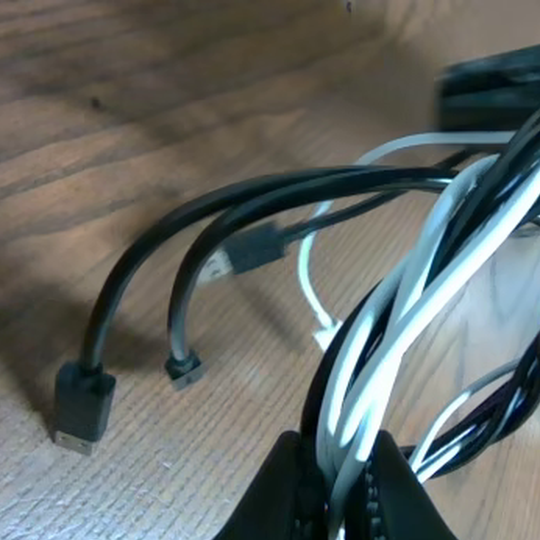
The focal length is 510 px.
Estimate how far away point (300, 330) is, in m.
0.247
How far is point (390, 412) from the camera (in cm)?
28.0
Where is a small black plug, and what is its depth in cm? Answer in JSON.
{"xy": [86, 387], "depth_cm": 15.6}
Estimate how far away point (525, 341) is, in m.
0.427
